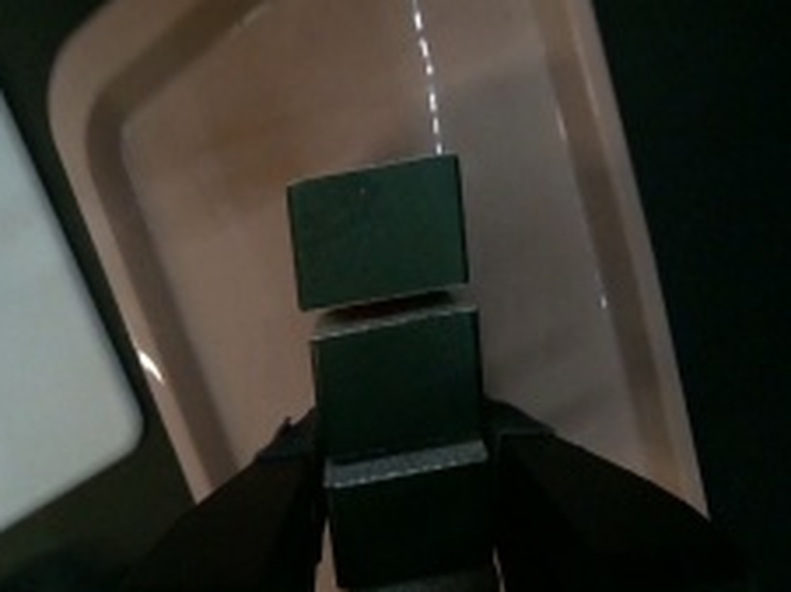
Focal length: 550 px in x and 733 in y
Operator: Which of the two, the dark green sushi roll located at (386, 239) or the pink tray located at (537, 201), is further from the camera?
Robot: When the dark green sushi roll located at (386, 239) and the pink tray located at (537, 201) are compared by camera distance, the farther is the pink tray.
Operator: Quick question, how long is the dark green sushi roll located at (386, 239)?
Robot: A ruler laid along the dark green sushi roll located at (386, 239) would read about 3.1 cm.
